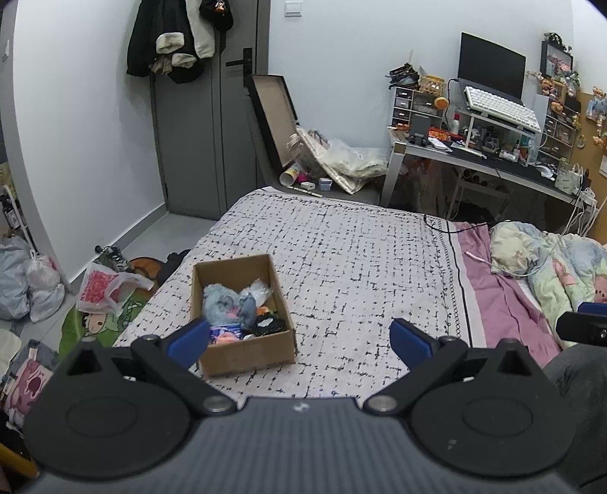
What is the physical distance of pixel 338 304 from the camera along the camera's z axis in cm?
56.9

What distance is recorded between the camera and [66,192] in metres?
1.006

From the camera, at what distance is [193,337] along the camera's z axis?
0.117 m

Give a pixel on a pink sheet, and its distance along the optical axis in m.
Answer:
(505, 304), 0.552 m

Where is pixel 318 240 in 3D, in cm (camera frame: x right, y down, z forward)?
(4.9, -3.4, 76.1)

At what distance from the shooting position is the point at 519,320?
50.6 cm

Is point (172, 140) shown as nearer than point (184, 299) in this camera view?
No

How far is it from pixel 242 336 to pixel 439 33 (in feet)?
4.563

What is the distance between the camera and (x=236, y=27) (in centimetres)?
107.6

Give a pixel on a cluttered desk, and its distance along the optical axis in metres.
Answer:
[474, 152], 0.855 metres

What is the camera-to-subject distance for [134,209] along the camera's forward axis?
1.543 meters

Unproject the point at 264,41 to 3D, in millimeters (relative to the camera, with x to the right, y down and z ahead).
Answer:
(-173, -1044, 1103)

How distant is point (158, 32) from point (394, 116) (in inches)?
46.42

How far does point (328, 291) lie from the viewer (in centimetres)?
60.1

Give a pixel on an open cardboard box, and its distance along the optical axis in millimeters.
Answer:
(247,352), 403 millimeters

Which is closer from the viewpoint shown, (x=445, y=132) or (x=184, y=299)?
(x=184, y=299)

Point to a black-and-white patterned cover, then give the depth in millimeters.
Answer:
(353, 258), 697 millimeters

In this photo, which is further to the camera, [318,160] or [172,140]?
[172,140]

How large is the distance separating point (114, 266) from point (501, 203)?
6.457 ft

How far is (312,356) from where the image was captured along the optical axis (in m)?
0.471

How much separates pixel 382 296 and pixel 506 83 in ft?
3.933
